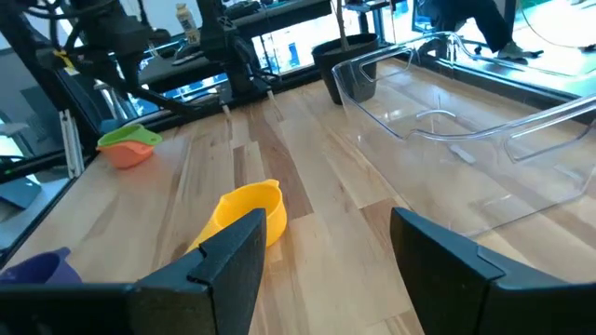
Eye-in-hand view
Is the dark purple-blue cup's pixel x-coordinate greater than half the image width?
No.
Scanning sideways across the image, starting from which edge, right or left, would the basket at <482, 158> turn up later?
Left.
